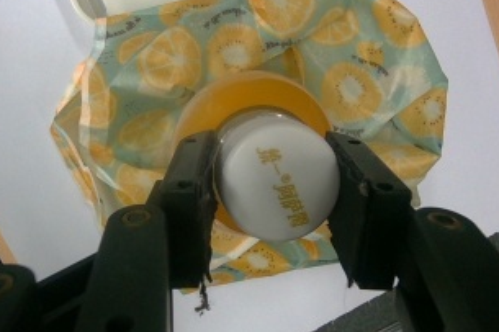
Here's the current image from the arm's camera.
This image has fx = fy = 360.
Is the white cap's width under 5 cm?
yep
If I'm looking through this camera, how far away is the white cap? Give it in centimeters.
9.1
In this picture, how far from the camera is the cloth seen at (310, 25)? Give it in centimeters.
26.3
